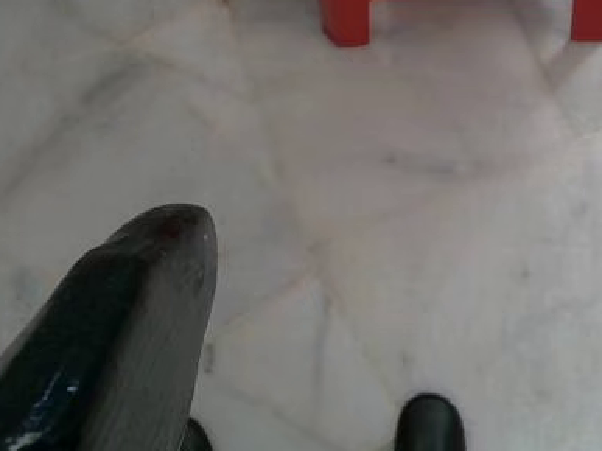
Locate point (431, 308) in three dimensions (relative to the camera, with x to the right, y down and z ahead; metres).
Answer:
(0.139, 0.089, 0.670)

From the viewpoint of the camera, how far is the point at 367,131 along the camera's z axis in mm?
726

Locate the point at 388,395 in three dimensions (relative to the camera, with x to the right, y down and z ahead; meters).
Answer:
(0.092, 0.177, 0.665)

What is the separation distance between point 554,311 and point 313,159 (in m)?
0.311

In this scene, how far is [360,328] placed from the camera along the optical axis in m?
0.686

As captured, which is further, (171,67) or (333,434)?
(171,67)

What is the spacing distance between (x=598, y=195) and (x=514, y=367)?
20.3 centimetres

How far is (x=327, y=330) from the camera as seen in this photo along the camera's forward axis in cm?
69.4

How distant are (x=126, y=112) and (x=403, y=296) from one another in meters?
0.419

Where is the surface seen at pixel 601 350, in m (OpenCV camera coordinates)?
(0.300, 0.126, 0.618)

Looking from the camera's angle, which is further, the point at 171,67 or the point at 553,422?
the point at 171,67

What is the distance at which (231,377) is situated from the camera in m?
0.712

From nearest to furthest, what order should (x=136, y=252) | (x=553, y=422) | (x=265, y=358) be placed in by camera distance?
(x=136, y=252), (x=553, y=422), (x=265, y=358)

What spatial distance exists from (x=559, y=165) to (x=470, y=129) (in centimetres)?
10.4

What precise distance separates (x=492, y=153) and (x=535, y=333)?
7.83 inches

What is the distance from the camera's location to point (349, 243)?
70.6cm

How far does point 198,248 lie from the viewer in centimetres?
9.6

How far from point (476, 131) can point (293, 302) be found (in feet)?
0.919

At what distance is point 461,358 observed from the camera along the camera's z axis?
0.652 metres

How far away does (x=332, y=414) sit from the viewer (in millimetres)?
677

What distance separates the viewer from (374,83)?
737 millimetres

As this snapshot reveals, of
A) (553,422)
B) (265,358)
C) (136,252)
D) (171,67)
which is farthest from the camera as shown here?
(171,67)
